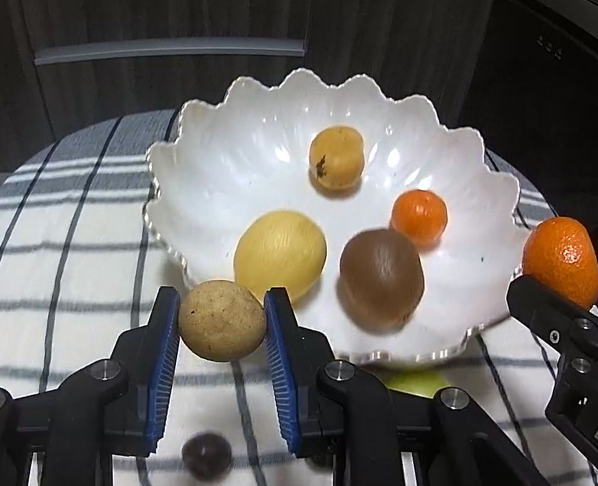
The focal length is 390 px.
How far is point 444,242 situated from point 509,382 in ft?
0.419

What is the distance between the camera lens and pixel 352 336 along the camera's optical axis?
0.244 m

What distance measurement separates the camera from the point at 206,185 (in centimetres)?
29.1

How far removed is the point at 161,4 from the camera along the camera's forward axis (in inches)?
23.42

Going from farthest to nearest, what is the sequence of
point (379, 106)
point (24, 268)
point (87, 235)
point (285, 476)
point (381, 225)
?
1. point (379, 106)
2. point (381, 225)
3. point (87, 235)
4. point (24, 268)
5. point (285, 476)

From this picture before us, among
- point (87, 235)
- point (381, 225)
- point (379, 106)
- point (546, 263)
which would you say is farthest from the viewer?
point (379, 106)

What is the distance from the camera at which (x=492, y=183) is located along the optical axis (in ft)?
0.963

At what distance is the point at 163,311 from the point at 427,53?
856 millimetres

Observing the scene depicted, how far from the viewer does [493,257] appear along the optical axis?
270 mm

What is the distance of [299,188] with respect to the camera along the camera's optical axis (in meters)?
0.331

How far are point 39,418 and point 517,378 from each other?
29.4cm

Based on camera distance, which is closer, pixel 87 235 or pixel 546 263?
pixel 546 263

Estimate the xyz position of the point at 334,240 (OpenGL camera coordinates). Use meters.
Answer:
(0.028, 0.002, -0.302)

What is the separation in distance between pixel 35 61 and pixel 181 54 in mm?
331

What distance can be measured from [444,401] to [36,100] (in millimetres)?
938

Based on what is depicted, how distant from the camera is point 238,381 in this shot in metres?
0.224

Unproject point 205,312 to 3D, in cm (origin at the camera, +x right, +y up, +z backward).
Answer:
(-2.6, -2.0, -10.7)

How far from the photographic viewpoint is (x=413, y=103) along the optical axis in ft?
1.129

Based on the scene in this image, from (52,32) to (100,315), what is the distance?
2.261 ft

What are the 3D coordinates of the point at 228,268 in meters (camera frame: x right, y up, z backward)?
(-0.048, -0.018, -0.262)

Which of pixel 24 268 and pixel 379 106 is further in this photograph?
pixel 379 106

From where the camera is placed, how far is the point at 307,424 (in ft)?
0.222
